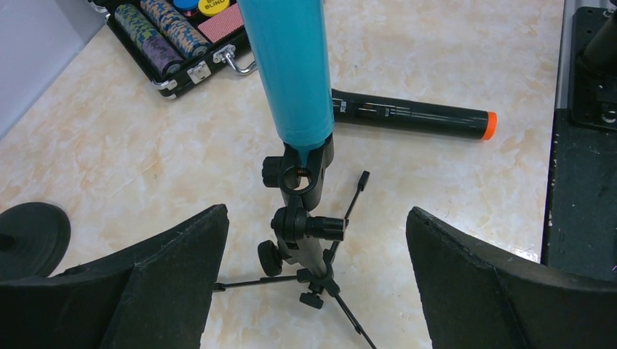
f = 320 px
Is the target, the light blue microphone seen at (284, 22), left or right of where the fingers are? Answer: Should be left.
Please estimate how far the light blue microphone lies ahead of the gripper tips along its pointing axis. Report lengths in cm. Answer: 3.5 cm in the pointing direction.
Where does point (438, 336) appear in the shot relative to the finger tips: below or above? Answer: In the shot, point (438, 336) is below the finger tips.
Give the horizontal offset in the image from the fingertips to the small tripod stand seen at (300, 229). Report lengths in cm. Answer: Approximately 0.6 cm to the left.
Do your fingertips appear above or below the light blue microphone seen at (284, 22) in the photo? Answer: In the photo, the fingertips are below the light blue microphone seen at (284, 22).
